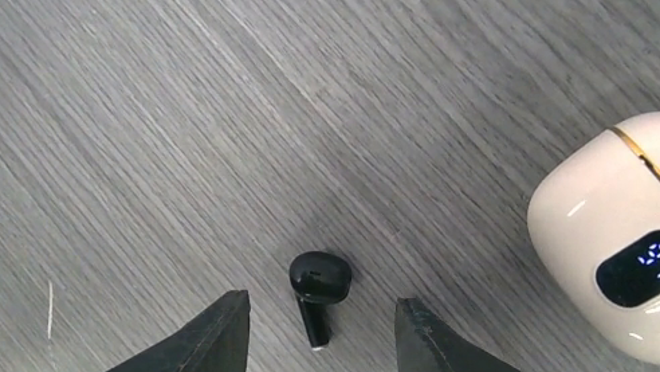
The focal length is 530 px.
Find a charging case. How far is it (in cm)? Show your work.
Location: (641, 224)
Edge pixels: (641, 116), (641, 359)
Size in pixels = 359 − 116 = 243 px
True size ≈ 5.4 cm
Distance = focal length × true size ÷ size in pixels = 530 × 5.4 ÷ 243 = 11.8 cm
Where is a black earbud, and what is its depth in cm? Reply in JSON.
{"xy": [319, 274], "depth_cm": 14.8}
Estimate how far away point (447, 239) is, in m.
0.145
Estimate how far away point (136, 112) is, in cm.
16.9
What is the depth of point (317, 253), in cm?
15.0
